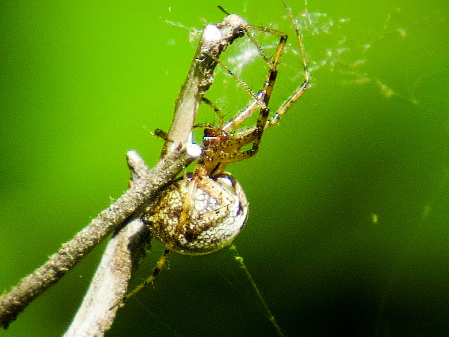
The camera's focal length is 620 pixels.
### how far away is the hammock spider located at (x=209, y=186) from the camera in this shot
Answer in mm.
29

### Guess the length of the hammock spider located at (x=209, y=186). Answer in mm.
15

